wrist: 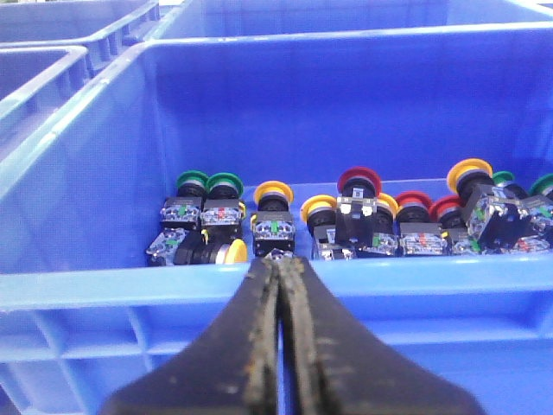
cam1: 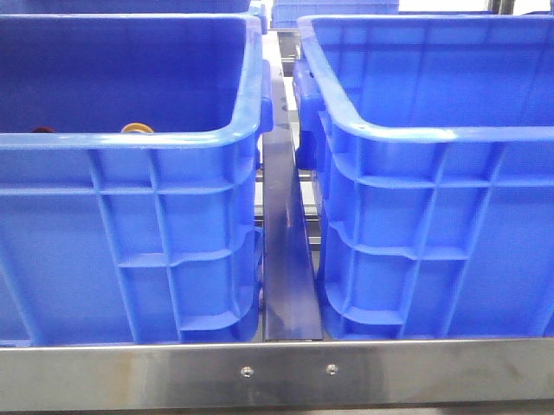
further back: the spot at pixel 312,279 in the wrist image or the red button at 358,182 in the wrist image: The red button at 358,182 in the wrist image
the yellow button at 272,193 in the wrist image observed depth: 0.409 meters
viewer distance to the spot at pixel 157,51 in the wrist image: 0.396 meters
